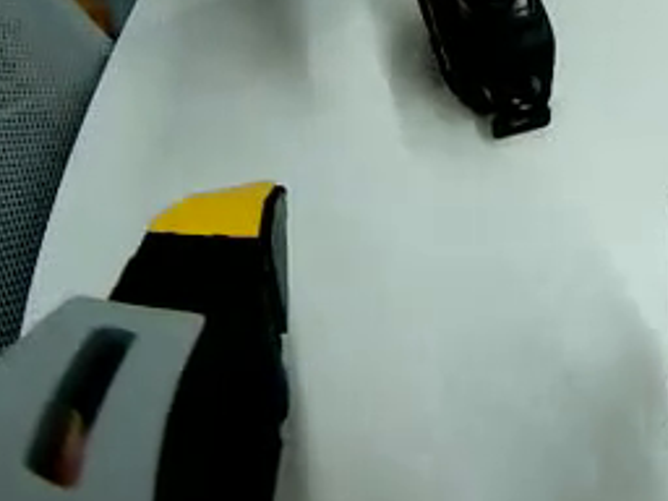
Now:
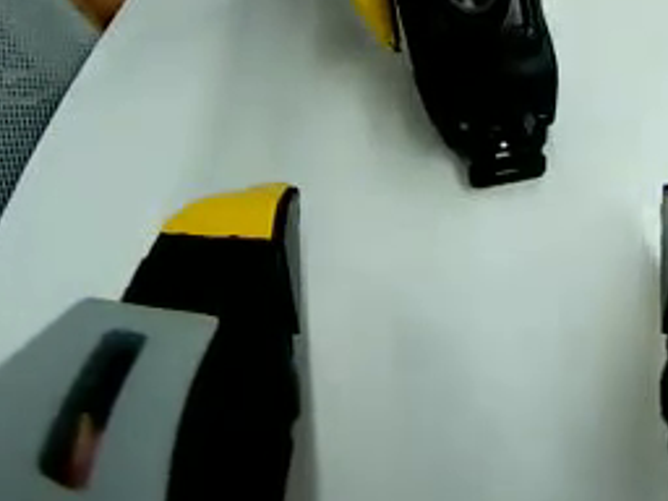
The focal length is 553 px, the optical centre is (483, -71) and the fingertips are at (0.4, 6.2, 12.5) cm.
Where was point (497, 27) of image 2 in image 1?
[509, 8]
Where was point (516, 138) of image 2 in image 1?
[527, 96]
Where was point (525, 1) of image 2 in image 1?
out of view
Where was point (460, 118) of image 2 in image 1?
[482, 85]
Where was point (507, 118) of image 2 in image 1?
[519, 83]
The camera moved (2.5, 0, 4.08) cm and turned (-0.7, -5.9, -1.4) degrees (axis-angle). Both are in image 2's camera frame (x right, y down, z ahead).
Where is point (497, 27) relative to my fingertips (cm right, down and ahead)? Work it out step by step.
In image 1: (509, 8)
Lens distortion: small
With the camera's turn undone = (509, 8) rotated by (0.7, 5.9, 1.4) degrees = (565, 3)
Shift in x = 565 - 497 = 68 px
Pixels from centre = 565 - 483 = 82 px
Depth = (focal length * move right - pixels from centre * move ahead) / shift = (553 * 2.5 - 82 * 4.08) / 68 = (1382.5 - 334.56) / 68 = 1047.94 / 68 = 15.4 cm
Right of the camera = (x - centre x) * depth / focal length = (497 - 483) * 15.4 / 553 = 0.4 cm
Down from the camera = (y - centre y) * depth / focal length = (27 - (-71)) * 15.4 / 553 = 2.7 cm
From the fingertips = (right, down, depth) - fingertips = (0.4, 2.7, 15.4) - (0.4, 6.2, 12.5) = (0.0, -3.5, 2.9) cm
Would closing now pinch that exact spot? no
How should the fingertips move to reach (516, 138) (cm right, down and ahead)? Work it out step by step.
In image 1: (527, 96)
Lens distortion: small
With the camera's turn undone = (527, 96) rotated by (0.7, 5.9, 1.4) degrees = (581, 93)
Shift in x = 581 - 516 = 65 px
Pixels from centre = 581 - 483 = 98 px
Depth = (focal length * move right - pixels from centre * move ahead) / shift = (553 * 2.5 - 98 * 4.08) / 65 = (1382.5 - 399.84) / 65 = 982.66 / 65 = 15.1 cm
Right of the camera ~ 1.0 cm
Down from the camera ~ 6.0 cm
From the fingertips = (right, down, depth) - fingertips = (1.0, 6.0, 15.1) - (0.4, 6.2, 12.5) = (0.6, -0.2, 2.6) cm
Would closing now pinch that exact spot? no
